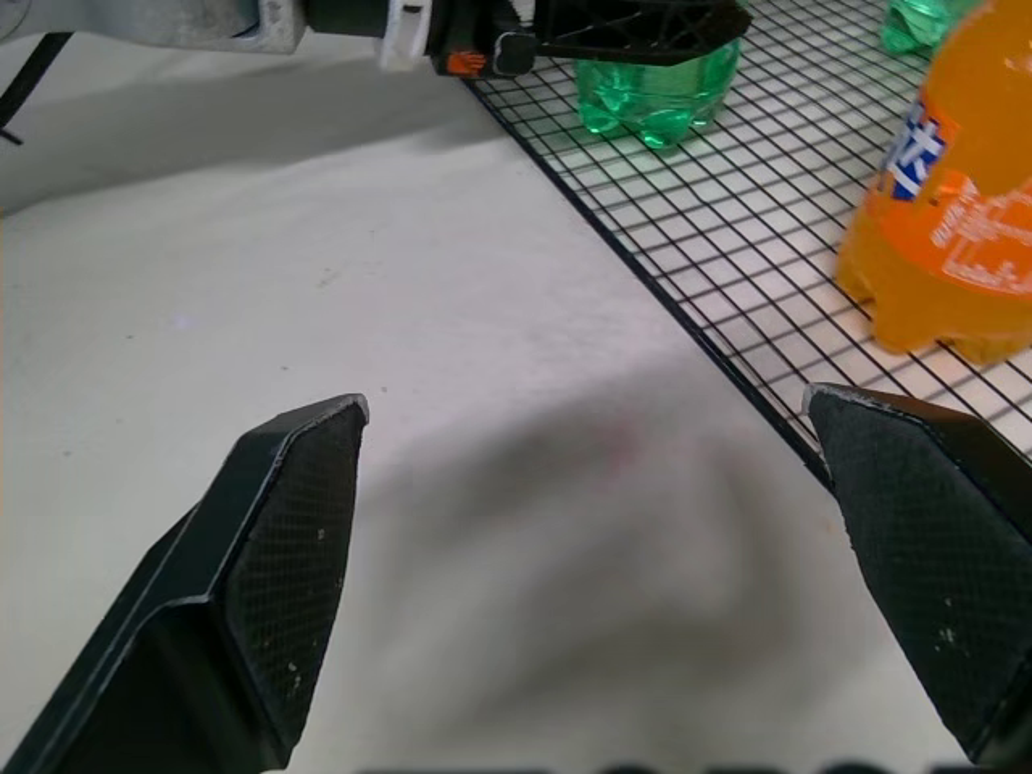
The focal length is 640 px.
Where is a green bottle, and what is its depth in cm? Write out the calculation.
Pixel: (661, 104)
Endpoints: (579, 109), (726, 90)
Size in pixels = √((726 − 579)² + (109 − 90)²) = 148 px
Physical size ≈ 5.7 cm
Distance from the camera = focal length × physical size / size in pixels = 640 × 5.7 / 148 = 24.6 cm
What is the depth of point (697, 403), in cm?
17.5
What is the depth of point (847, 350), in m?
0.188
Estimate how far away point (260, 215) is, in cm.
21.7
